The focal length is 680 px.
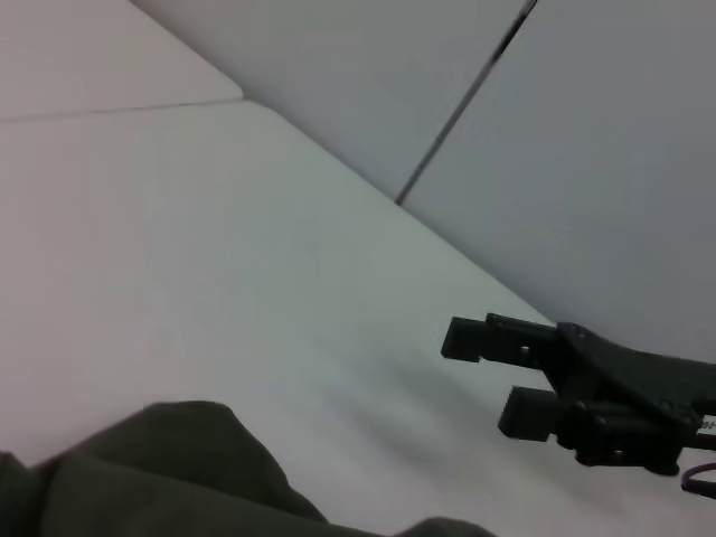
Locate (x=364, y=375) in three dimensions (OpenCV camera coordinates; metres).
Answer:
(0.008, 0.061, 0.405)

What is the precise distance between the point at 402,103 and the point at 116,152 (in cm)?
27.8

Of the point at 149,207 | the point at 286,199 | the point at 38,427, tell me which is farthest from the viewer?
the point at 286,199

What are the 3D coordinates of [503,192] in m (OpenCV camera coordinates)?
(0.139, -0.072, 0.619)

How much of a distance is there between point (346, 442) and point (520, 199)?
0.343 metres

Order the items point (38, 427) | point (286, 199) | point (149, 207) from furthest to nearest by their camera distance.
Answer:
point (286, 199) → point (149, 207) → point (38, 427)

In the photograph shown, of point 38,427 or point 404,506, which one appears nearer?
point 38,427

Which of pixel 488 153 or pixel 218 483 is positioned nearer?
pixel 218 483

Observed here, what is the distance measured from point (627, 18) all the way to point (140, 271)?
422 millimetres

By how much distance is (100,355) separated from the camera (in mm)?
311

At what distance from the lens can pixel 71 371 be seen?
11.60 inches

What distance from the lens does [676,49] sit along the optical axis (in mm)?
535

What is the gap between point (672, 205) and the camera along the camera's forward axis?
0.569 m

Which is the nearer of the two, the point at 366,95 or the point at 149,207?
the point at 149,207

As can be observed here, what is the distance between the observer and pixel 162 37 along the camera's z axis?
0.677 metres

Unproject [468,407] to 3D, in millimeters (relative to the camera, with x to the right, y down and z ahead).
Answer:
(76, 87, 437)

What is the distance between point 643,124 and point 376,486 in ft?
1.277

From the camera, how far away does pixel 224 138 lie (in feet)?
1.856

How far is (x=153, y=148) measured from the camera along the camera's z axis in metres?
0.490

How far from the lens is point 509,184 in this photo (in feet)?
2.018

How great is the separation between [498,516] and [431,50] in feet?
1.333

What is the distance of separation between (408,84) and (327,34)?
0.093 m

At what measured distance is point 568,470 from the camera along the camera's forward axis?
44.1cm
